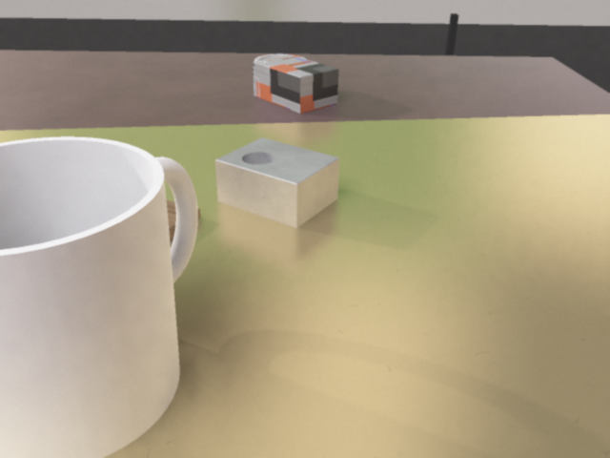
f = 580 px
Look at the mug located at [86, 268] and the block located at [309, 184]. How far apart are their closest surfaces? 8.3 centimetres
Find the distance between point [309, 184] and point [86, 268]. 19.8 centimetres
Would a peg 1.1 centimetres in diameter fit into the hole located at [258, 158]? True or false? True
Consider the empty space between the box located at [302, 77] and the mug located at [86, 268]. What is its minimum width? 28.5 centimetres
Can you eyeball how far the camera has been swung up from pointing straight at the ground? 60 degrees
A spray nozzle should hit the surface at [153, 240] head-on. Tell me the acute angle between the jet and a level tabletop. 1 degree
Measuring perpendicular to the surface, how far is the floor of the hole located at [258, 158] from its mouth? 0.7 centimetres
